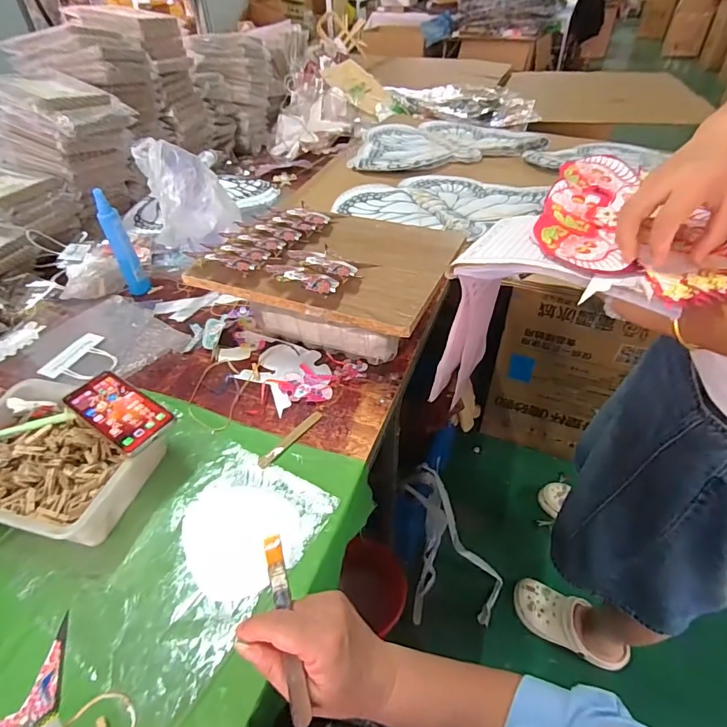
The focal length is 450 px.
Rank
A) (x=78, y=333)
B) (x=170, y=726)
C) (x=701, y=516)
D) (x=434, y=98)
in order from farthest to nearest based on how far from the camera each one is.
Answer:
(x=434, y=98)
(x=78, y=333)
(x=701, y=516)
(x=170, y=726)

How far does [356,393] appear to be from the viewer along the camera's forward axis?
72.8cm

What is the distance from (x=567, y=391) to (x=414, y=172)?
0.805 m

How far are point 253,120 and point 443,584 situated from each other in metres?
1.753

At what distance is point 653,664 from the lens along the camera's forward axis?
1.443 m

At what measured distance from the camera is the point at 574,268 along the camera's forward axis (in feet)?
1.364

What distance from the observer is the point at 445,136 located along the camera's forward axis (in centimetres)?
160.6

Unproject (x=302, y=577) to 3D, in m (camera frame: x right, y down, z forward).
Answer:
(-0.070, 0.246, 0.514)

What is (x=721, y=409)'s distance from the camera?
454mm

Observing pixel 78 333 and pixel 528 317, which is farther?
pixel 528 317

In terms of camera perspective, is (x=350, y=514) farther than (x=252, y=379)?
No

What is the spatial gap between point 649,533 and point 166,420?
662 mm

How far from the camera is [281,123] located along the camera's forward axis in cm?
181.7

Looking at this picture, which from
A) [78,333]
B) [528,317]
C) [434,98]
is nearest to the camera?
[78,333]

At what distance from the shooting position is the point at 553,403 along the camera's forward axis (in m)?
1.326

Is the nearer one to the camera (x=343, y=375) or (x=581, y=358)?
(x=343, y=375)

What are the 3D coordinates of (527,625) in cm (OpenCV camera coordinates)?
(39.3, 62.8, 106.9)

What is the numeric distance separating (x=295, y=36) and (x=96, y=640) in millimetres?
2492

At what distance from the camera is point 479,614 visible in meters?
1.107

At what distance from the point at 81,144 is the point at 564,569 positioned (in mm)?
1370

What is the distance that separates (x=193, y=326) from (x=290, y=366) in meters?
0.247

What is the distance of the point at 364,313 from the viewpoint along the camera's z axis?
25.21 inches

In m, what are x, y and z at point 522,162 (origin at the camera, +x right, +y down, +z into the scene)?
(0.521, -0.660, 1.465)
